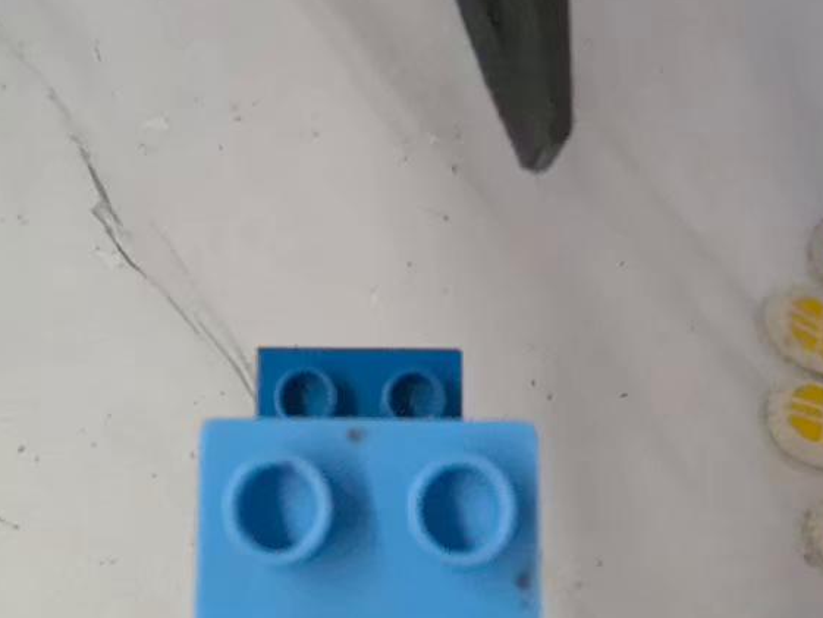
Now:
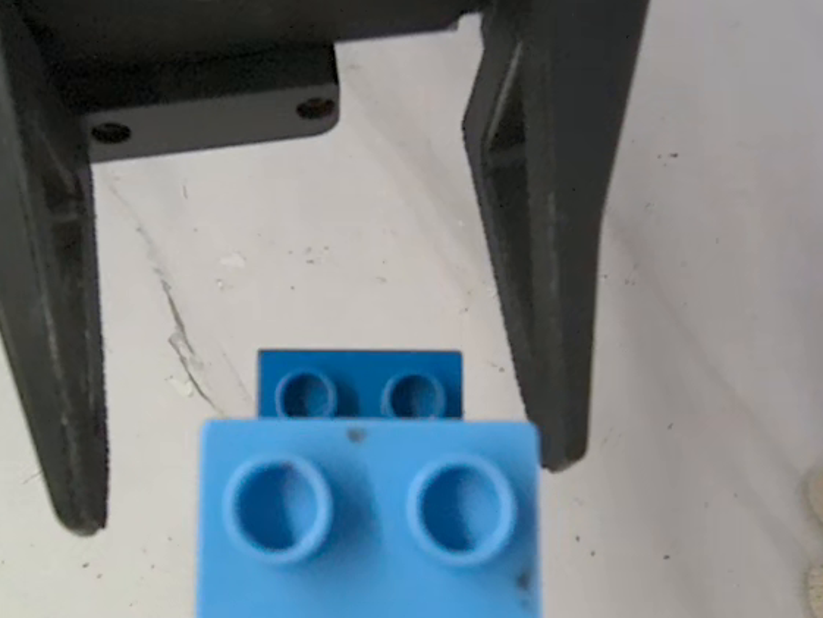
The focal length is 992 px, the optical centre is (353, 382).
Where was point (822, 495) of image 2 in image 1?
[778, 320]
